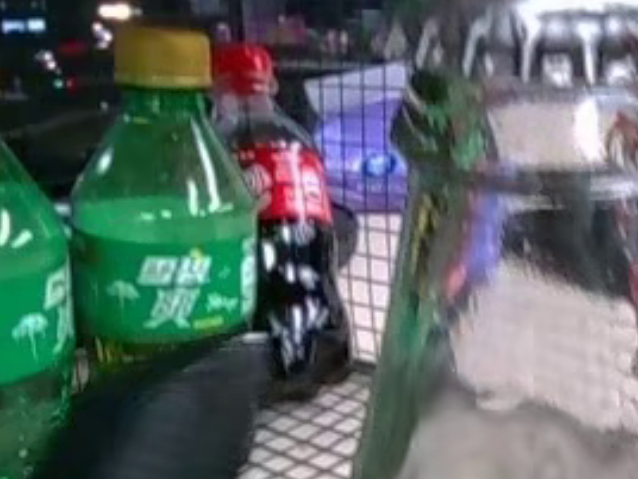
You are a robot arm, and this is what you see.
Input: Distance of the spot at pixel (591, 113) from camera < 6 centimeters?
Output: Nope.
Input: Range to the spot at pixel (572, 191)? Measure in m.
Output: ~0.086 meters.
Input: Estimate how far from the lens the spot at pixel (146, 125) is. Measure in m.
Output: ~0.323 meters.
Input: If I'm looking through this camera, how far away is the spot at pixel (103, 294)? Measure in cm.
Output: ~32.4 centimeters.
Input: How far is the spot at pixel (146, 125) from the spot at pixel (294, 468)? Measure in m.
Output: ~0.140 meters.
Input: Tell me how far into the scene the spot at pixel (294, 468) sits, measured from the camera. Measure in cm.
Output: ~36.7 centimeters.
